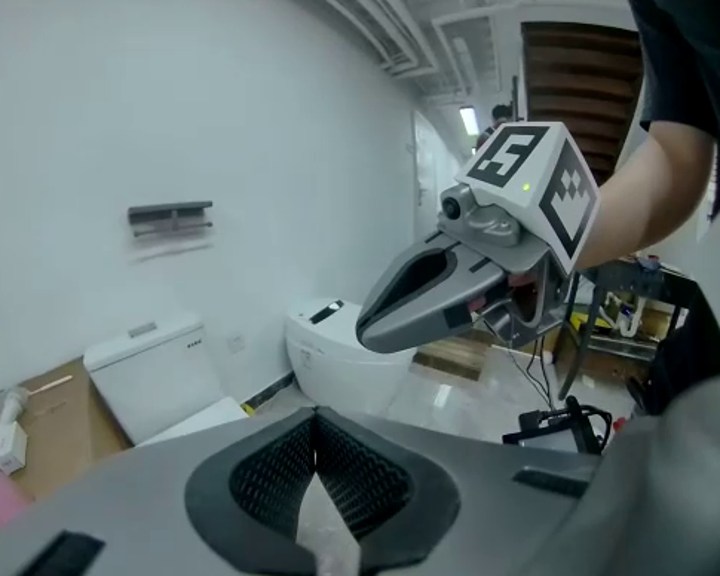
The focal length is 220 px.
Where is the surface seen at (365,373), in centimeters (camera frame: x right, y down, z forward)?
(3.3, 37.8, 96.7)

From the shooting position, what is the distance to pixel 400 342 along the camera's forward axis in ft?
0.473

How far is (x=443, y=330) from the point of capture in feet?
0.452

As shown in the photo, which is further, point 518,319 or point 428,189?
point 428,189

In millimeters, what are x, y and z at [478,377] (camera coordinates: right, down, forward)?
(804, 583, 1398)

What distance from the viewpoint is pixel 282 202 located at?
1.091m

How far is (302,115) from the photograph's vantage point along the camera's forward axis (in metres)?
1.106

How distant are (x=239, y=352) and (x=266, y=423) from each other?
1.079 m

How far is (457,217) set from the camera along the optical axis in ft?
0.533

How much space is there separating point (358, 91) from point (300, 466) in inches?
88.83

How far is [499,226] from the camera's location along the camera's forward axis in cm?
13.2

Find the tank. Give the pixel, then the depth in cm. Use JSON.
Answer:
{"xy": [156, 377], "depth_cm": 45.3}

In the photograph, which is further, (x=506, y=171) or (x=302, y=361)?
(x=302, y=361)

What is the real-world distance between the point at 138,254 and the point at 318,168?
1.095m

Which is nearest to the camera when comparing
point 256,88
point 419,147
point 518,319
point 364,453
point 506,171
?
point 364,453

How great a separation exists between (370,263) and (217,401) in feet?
5.277

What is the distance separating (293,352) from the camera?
1124 mm

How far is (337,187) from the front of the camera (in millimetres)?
1471
